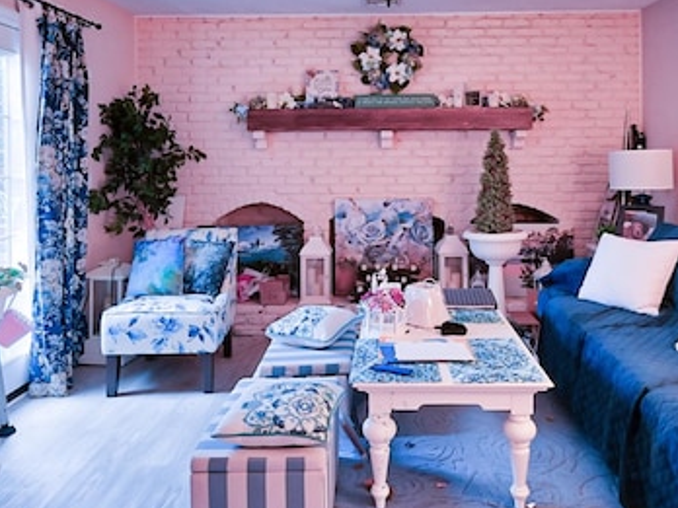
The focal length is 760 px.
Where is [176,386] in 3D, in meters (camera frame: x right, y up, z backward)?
(-0.93, -0.77, -4.37)

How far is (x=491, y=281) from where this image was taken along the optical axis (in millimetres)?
5189

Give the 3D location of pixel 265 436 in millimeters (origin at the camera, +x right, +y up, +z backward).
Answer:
(-224, -565, -2319)

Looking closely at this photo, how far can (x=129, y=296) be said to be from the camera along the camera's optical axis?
455 centimetres

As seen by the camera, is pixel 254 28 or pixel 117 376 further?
pixel 254 28

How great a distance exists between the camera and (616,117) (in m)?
5.62

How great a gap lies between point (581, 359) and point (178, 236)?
2.59 m

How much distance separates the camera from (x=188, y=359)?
5.00 meters

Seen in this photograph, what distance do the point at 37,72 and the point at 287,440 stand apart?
111 inches

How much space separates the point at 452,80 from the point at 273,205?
162cm

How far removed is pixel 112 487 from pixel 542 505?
1644 mm

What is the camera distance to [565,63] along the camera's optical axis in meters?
5.61

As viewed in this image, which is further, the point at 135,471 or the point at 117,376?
the point at 117,376

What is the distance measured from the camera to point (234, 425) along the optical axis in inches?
92.9

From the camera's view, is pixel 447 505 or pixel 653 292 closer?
pixel 447 505

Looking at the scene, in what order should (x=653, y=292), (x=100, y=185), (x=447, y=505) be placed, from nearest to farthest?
1. (x=447, y=505)
2. (x=653, y=292)
3. (x=100, y=185)

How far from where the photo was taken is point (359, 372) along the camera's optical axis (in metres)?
2.66

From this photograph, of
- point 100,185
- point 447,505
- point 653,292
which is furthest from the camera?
point 100,185

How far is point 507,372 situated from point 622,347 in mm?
866

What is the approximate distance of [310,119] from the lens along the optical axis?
5597mm

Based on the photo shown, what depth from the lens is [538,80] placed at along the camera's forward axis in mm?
5628

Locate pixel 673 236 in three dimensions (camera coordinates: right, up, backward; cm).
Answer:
(185, 10, -414)

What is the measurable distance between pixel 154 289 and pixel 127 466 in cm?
155
